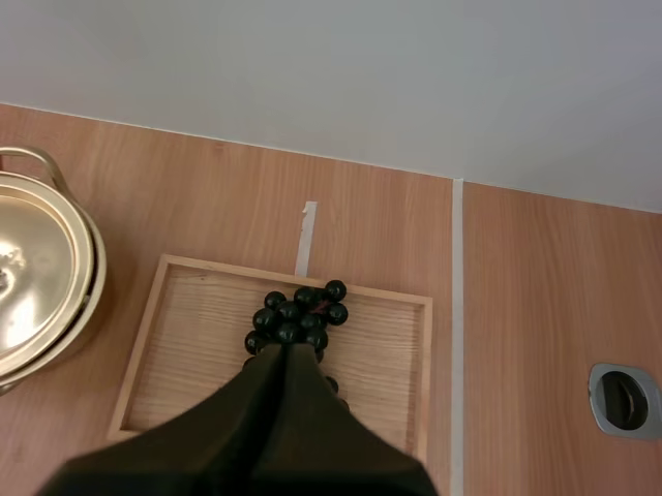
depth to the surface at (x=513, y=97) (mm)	342
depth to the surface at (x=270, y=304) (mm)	354
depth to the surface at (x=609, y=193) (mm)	458
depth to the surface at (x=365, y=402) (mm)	364
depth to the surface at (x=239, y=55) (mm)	333
